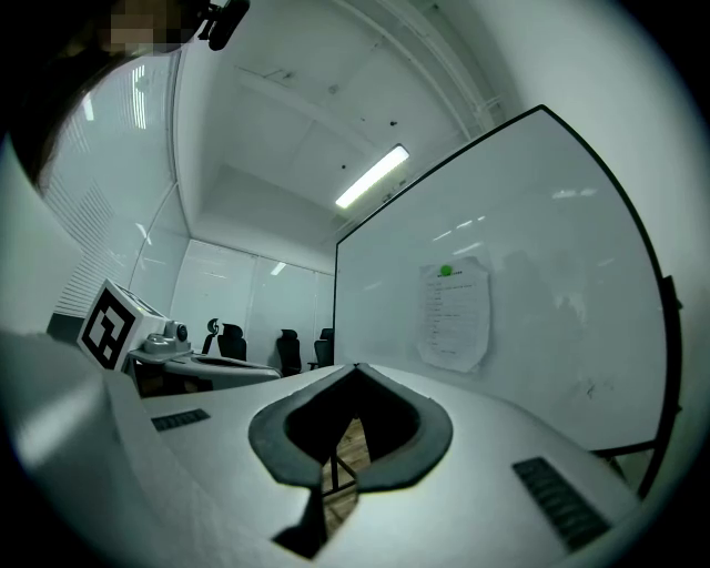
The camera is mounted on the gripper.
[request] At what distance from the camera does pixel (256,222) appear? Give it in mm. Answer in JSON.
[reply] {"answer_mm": 2789}
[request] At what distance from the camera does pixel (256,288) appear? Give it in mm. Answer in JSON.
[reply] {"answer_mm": 2607}
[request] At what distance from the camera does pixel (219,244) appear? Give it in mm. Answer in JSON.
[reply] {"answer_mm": 2324}
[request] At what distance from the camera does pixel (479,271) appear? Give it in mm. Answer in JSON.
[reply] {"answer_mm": 379}
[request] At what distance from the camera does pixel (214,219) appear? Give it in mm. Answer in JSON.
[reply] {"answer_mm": 2321}
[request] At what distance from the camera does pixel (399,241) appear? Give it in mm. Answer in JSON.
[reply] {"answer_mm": 645}
